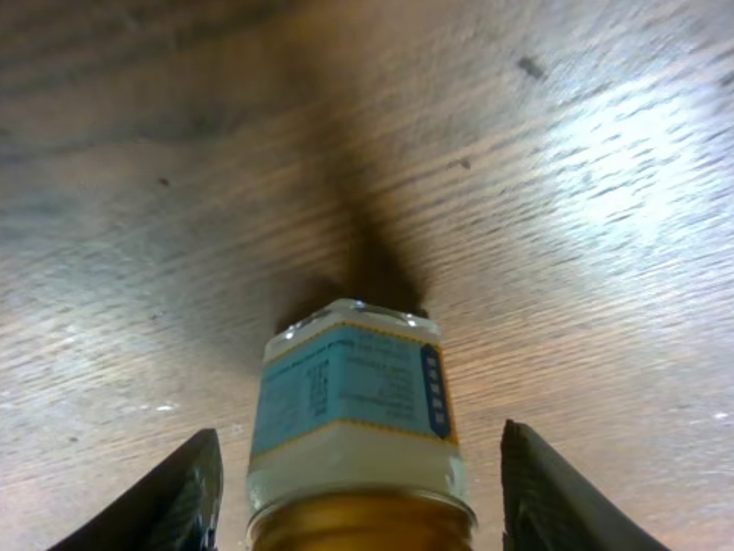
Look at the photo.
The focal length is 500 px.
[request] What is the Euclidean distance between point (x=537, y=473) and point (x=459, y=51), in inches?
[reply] They're about 2.5 inches apart.
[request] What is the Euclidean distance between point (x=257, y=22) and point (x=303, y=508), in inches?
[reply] They're about 2.9 inches apart.
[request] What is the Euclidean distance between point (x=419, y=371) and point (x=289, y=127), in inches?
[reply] They're about 2.0 inches apart.
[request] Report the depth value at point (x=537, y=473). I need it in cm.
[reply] Close to 7.5 centimeters.
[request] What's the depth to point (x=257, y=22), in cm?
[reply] Roughly 7.0 centimeters from the viewpoint.
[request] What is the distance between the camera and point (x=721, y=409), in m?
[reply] About 0.141 meters.
